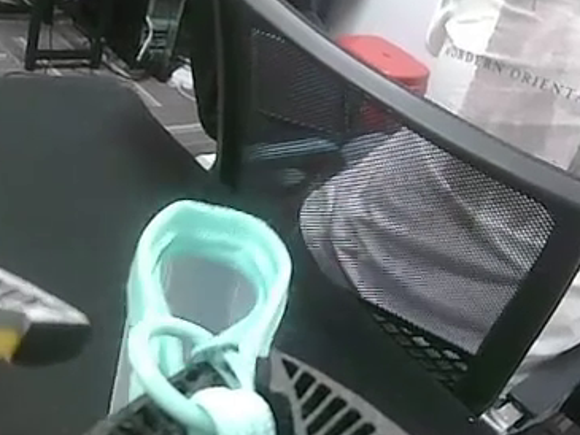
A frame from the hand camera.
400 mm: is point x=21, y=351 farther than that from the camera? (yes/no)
No.
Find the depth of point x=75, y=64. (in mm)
2131
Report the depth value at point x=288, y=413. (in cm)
11.2
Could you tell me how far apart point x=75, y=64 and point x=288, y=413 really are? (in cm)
216.5
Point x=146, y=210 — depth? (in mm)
605
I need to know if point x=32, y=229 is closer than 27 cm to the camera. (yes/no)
No.
